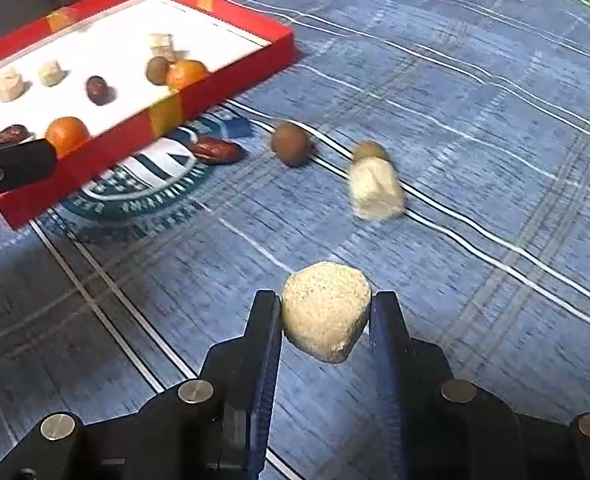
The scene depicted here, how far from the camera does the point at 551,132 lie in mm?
275

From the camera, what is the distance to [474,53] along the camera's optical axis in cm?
34.9

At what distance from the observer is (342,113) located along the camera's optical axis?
0.306 meters

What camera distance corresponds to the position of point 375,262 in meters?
0.222

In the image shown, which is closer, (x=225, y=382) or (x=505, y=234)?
(x=225, y=382)

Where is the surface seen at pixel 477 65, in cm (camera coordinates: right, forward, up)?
(15.1, 33.6, 14.3)

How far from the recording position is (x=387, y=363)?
92mm

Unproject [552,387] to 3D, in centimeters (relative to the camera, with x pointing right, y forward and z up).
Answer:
(11.0, 16.7, -6.7)

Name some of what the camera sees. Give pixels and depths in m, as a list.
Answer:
- tray (121,145): 0.285 m
- beige cake (375,189): 0.227 m
- date (218,150): 0.273 m

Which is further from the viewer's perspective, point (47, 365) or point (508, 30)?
point (508, 30)

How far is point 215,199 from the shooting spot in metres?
0.261

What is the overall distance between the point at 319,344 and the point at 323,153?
18.0 cm

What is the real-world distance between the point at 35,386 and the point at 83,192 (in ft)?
0.453

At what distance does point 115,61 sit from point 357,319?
1.196 ft

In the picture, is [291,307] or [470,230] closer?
[291,307]

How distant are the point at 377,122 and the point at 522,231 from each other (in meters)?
0.123

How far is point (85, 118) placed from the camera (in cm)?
31.8

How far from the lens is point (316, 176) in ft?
0.871
